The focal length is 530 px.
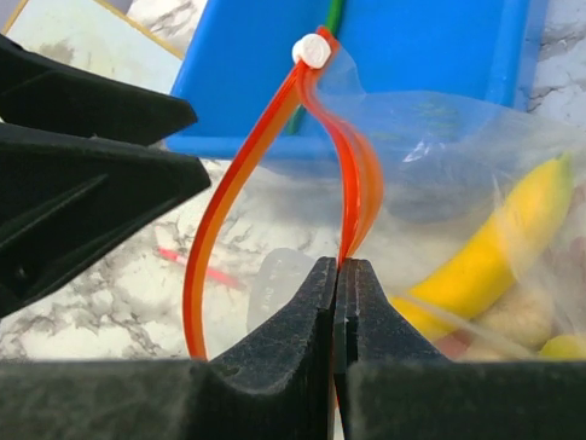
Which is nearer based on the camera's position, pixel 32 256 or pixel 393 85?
pixel 32 256

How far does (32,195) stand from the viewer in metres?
0.19

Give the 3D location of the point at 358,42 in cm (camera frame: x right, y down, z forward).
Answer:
(6.8, -18.3, 53.2)

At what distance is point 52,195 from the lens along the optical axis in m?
0.19

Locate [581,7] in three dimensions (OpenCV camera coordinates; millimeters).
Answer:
(237, -175, 395)

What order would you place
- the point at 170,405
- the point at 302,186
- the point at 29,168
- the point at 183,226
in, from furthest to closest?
the point at 183,226 → the point at 302,186 → the point at 29,168 → the point at 170,405

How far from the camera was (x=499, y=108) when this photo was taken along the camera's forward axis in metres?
0.28

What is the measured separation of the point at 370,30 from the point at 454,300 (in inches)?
13.31

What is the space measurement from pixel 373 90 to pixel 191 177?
334 millimetres

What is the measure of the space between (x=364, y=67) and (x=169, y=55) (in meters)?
0.26

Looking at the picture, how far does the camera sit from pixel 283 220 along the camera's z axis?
52.1cm

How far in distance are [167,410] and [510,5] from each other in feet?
1.05

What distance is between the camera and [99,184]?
0.646ft

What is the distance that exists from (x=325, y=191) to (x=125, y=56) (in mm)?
325

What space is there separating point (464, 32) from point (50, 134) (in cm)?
38.3

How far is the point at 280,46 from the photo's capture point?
1.780ft

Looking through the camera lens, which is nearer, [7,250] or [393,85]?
[7,250]

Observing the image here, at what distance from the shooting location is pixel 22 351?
28.59 inches

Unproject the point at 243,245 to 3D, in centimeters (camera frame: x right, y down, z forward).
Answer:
(-4.8, 2.6, 54.2)

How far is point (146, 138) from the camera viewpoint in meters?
0.27

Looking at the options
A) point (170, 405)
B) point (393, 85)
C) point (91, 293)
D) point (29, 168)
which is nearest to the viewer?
point (170, 405)

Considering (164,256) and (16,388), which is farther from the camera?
(164,256)

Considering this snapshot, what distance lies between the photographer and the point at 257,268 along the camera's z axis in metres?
0.52
